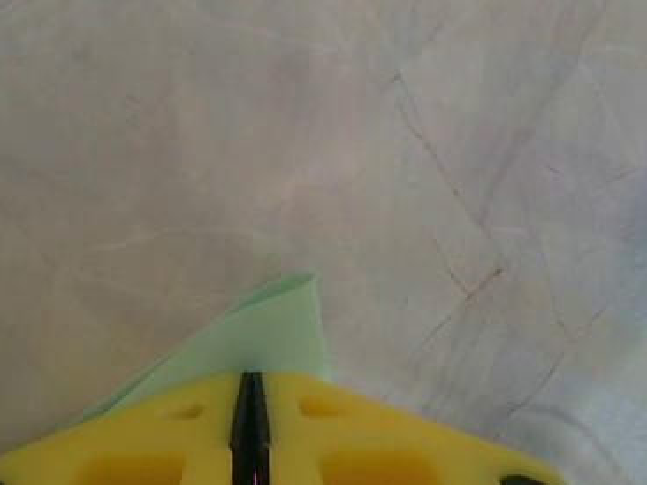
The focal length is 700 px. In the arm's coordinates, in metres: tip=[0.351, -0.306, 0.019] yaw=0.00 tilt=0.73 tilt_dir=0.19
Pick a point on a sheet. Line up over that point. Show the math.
Sheet: at (262, 324)
Going straight down, the gripper lands at: (243, 401)
Error right in the picture ≈ 0.003 m
Error up in the picture ≈ 0.011 m
Picture right, in the arm's axes = (cos(yaw), sin(yaw)) = (cos(0.00), sin(0.00)) = (1.000, 0.000)
Picture up, in the arm's axes = (-sin(yaw), cos(yaw)) = (0.000, 1.000)
Move = error right · picture right + error up · picture up = 0.003 · (1.000, 0.000) + 0.011 · (0.000, 1.000) = (0.003, 0.011) m
Goal = tip + move = (0.351, -0.306) + (0.003, 0.011) = (0.354, -0.295) m
Length of the move = √(0.003² + 0.011²) = 0.011 m
Lined up to begin with (within 0.02 m)? 0.011 < 0.02, so yes
